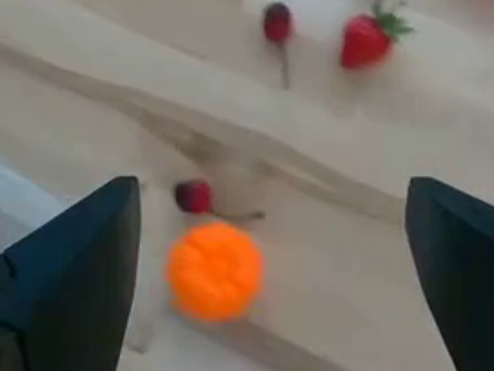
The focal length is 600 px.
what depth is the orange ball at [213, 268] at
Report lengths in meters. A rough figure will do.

0.31 meters

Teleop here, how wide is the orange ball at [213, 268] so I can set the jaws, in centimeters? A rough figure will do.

5 centimeters

